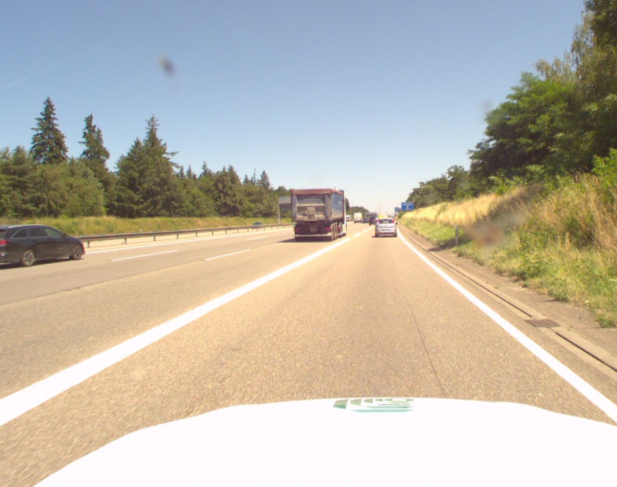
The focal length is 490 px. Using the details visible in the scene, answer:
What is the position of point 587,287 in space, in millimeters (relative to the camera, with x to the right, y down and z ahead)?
(4839, 751, 8060)

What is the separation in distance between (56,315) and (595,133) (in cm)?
2181

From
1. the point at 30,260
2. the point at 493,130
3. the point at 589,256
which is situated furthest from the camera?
the point at 493,130

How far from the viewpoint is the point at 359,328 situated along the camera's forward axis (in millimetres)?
6758

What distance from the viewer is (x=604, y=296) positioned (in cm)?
745

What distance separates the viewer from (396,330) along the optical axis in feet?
21.3

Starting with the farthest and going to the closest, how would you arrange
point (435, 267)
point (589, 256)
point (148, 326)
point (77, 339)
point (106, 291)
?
point (435, 267) > point (106, 291) > point (589, 256) > point (148, 326) > point (77, 339)

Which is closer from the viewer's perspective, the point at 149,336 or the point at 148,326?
the point at 149,336

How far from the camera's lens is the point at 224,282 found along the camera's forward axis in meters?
12.2

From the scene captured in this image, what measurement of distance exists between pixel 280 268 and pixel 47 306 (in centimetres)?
668

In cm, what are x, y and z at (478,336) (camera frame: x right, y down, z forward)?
(214, 114, 601)

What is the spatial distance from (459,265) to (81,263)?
13283mm

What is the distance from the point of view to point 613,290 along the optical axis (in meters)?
7.35

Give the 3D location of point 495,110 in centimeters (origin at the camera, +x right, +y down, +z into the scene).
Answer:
(1551, -1076, 3832)

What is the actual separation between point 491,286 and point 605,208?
11.3 feet

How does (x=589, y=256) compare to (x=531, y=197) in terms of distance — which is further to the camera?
(x=531, y=197)

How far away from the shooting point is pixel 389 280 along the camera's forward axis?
11.6 m

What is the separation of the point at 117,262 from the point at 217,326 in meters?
13.5

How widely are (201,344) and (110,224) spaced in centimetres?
7300

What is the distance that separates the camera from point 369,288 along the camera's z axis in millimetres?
10363

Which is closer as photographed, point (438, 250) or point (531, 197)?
point (531, 197)

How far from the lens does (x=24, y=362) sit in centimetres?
583

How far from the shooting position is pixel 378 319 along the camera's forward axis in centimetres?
728
